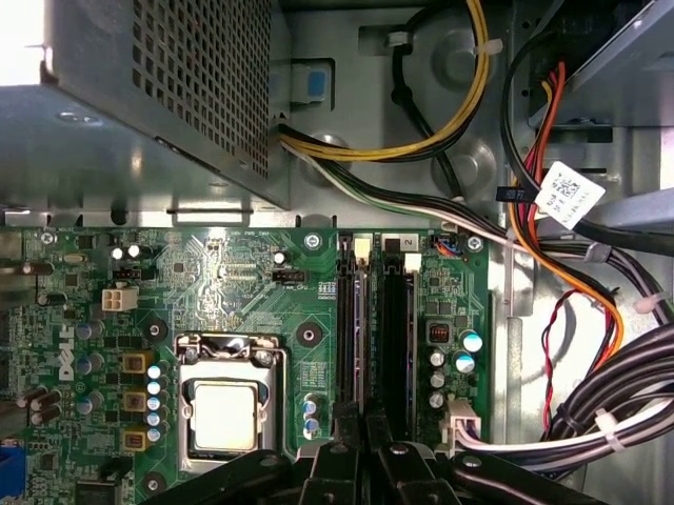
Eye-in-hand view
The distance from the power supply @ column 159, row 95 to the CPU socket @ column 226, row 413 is 150 millimetres.
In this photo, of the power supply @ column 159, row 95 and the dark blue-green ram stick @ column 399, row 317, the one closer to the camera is the power supply.
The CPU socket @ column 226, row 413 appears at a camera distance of 190 millimetres.
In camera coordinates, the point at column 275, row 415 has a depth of 190 millimetres.
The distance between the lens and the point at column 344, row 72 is 202 millimetres.
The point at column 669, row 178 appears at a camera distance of 184 millimetres.
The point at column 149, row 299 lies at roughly 200 millimetres from the camera.
